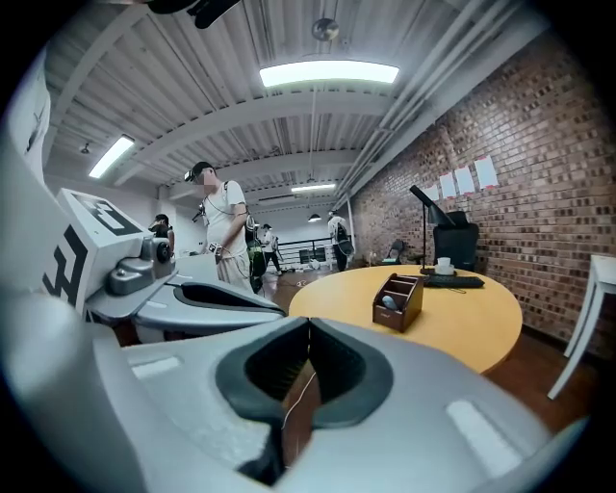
**At which pixel can you see any box ahead, and how far away, in m? Not visible? Then just say NOT_FOUND.**
(397, 301), 0.37 metres

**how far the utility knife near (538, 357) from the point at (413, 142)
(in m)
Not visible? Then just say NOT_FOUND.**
NOT_FOUND

